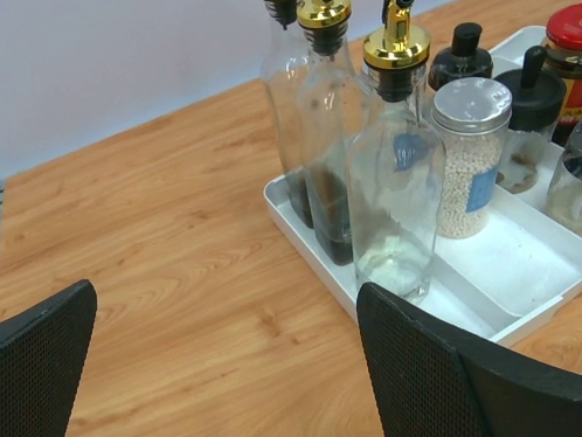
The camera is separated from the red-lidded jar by 40.0 cm.
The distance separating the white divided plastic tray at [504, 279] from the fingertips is 37.0 cm.
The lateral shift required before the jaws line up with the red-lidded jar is 30.2 cm to the right.
